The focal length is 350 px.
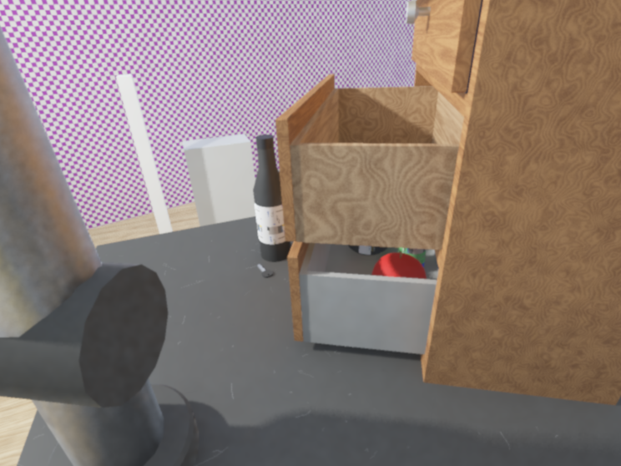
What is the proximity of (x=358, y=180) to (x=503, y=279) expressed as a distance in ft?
0.557

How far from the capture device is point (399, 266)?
490mm

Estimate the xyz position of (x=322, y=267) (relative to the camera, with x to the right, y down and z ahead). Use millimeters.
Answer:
(19, 56, 571)

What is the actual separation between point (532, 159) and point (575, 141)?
30 mm

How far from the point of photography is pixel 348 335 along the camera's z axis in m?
0.453

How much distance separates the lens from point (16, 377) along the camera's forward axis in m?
0.226

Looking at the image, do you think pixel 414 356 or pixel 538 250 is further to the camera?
pixel 414 356

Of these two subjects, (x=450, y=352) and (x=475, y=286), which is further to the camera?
(x=450, y=352)

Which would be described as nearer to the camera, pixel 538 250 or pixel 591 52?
pixel 591 52

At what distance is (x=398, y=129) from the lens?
702mm

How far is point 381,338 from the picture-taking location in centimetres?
44.6

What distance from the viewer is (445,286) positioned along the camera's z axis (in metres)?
0.359

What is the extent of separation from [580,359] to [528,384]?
61 millimetres

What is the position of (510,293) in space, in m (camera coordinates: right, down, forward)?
(0.197, 0.060, 0.350)

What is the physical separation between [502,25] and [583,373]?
1.194 feet

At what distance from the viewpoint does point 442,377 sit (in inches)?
16.65

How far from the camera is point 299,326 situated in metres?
0.457

